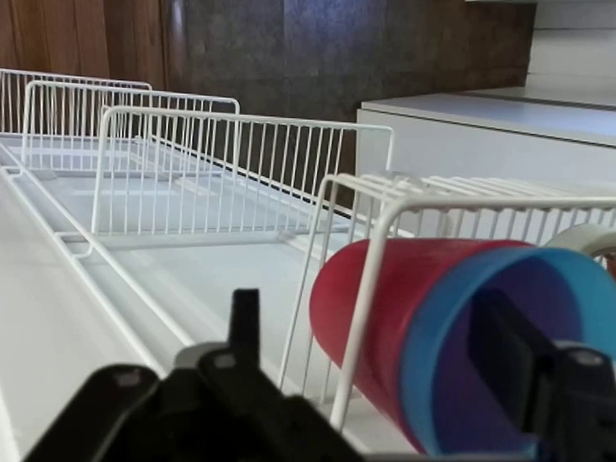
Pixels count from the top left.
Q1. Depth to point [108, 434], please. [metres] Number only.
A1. 0.09

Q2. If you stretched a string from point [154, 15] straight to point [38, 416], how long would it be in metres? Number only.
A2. 1.15

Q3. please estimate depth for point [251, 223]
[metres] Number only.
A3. 0.66

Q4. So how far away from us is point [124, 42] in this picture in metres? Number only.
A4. 1.23

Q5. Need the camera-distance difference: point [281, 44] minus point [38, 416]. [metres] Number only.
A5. 1.18

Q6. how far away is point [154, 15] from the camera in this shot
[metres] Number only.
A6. 1.26

